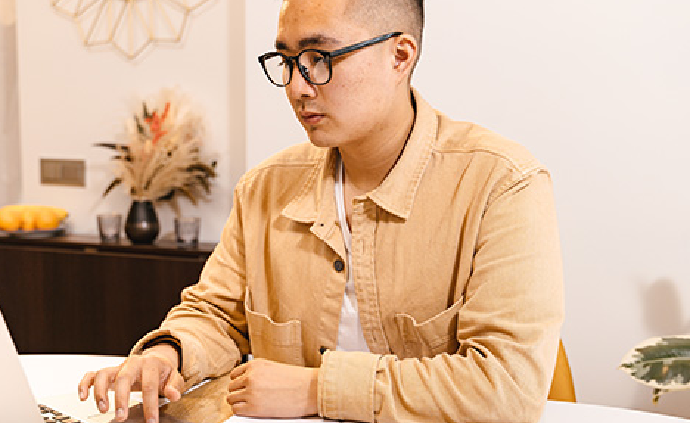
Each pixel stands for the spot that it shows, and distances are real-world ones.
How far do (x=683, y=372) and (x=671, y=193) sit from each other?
549mm

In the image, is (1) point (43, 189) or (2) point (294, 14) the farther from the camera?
(1) point (43, 189)

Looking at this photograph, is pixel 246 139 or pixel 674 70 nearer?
pixel 674 70

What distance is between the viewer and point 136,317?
3094 mm

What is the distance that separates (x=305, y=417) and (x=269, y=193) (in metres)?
0.54

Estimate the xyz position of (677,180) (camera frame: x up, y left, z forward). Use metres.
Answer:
(0.09, -0.93, 2.42)

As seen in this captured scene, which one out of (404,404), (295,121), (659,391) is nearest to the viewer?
(404,404)

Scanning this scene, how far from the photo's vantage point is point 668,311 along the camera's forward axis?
2.45 metres

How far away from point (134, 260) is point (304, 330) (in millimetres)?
1668

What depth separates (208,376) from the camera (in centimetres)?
150

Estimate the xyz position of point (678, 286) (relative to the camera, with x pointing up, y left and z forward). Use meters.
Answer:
(-0.21, -0.94, 2.43)

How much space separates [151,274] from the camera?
3.06 meters

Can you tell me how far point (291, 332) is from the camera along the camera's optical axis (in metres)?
1.57

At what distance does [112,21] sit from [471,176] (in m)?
2.38

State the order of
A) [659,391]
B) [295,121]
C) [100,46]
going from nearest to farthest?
[659,391]
[295,121]
[100,46]

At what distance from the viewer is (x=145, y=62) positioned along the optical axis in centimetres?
341

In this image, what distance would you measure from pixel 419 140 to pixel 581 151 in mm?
1100

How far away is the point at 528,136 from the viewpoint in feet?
8.37

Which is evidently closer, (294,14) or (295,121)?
(294,14)

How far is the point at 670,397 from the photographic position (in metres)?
2.49

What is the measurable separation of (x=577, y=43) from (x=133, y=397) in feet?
5.54

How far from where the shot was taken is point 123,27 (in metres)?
3.43

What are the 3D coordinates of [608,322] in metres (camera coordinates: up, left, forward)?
(-0.32, -0.76, 2.52)
